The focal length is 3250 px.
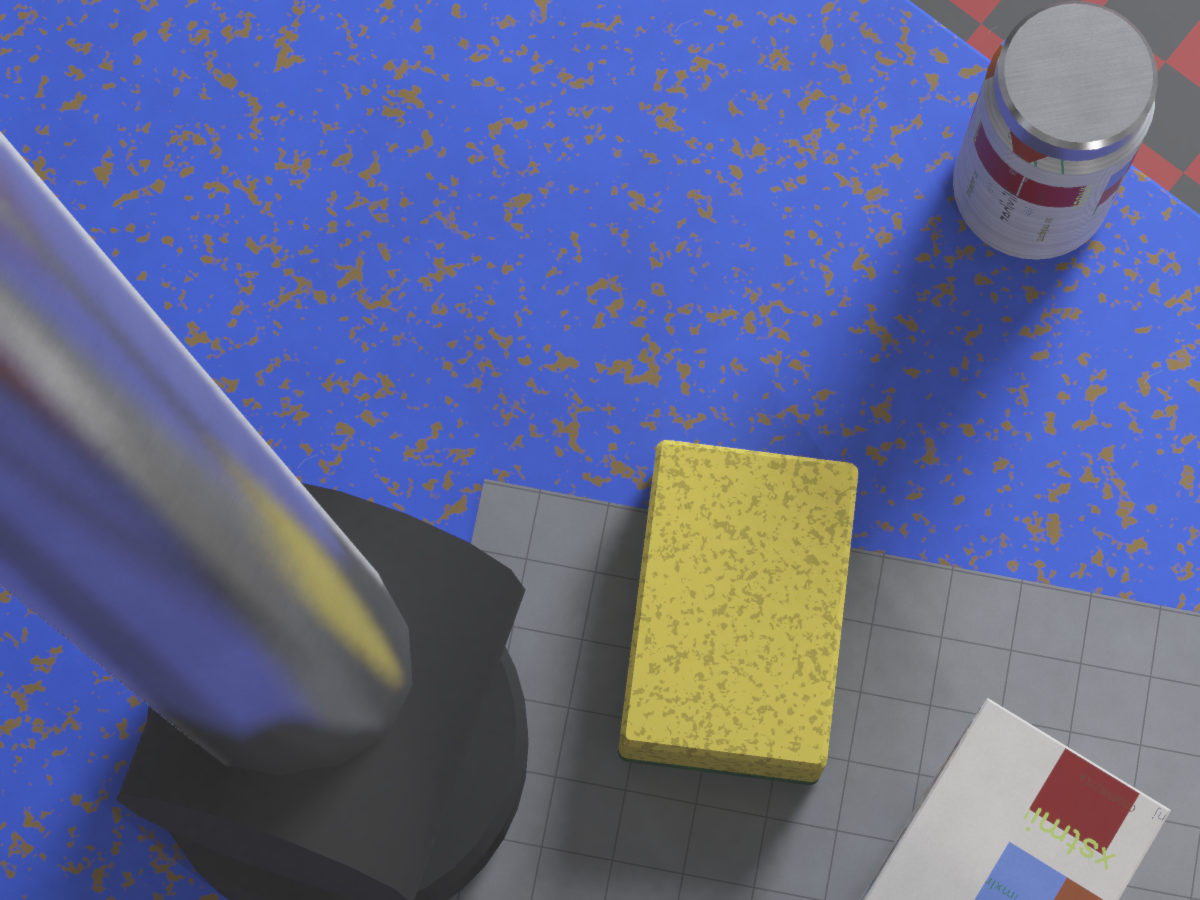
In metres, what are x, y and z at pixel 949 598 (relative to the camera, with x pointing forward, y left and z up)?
(1.206, -0.130, -0.055)

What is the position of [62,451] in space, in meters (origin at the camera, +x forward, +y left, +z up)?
(0.773, 0.128, 0.000)

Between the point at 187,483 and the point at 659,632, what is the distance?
35.7 centimetres

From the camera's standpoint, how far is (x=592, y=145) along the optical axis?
4.107ft

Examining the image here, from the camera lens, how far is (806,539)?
3.855 ft

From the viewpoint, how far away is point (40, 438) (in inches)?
29.99

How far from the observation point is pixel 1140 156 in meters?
2.236

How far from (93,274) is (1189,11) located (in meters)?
1.614

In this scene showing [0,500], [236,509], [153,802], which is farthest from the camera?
[153,802]

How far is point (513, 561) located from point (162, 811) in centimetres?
19.9

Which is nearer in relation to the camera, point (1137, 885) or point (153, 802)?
point (153, 802)

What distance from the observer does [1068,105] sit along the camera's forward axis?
1133 mm

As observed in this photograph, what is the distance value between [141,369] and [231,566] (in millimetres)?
100

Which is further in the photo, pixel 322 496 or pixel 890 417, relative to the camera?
pixel 890 417

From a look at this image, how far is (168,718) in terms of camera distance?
97.5cm

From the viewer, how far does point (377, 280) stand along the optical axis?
1.236 m

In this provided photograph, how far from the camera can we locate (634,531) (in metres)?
1.210
